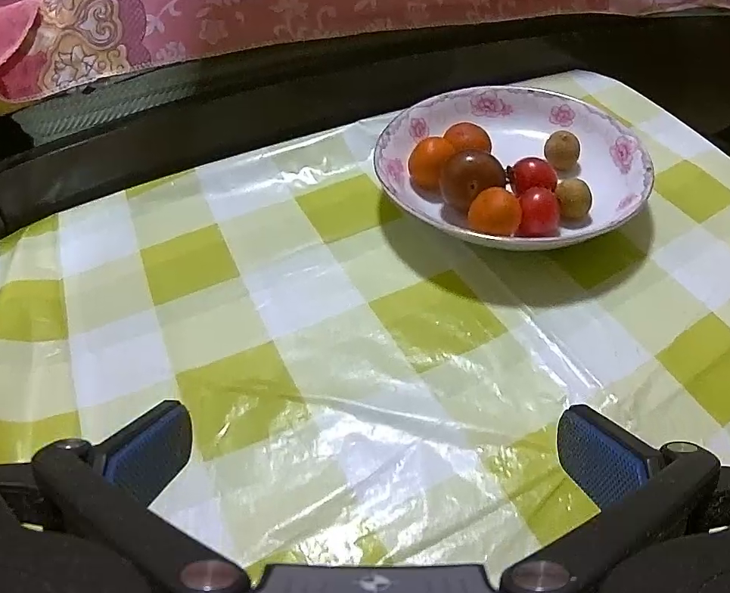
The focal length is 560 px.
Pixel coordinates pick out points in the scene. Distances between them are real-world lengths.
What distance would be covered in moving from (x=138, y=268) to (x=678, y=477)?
0.331m

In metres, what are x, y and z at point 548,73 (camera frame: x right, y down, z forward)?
(0.170, -0.206, 0.476)

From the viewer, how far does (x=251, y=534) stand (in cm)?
22.0

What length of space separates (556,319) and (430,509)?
128 mm

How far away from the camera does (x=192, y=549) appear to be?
66 mm

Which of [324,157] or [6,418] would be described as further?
[324,157]

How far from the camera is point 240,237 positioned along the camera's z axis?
358 millimetres

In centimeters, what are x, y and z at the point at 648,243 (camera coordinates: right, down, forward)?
(18.1, -3.3, 32.6)

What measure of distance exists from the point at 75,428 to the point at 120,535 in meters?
0.224

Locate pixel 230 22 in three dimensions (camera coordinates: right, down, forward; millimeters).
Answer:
(-100, -201, 372)

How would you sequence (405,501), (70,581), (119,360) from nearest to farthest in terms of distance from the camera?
1. (70,581)
2. (405,501)
3. (119,360)

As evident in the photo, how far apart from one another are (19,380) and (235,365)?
0.126m

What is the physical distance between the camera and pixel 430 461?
243 millimetres

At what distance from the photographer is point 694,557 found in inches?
2.24

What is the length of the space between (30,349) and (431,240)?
9.98 inches

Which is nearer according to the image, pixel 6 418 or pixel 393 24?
pixel 6 418

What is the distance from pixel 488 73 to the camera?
0.458 metres

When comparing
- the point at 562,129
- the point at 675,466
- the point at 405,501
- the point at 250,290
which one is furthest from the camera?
the point at 562,129

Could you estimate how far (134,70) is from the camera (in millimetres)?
370

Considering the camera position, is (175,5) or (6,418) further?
(175,5)

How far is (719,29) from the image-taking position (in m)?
0.508

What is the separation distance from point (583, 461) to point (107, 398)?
0.239m

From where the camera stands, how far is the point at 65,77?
0.345 m
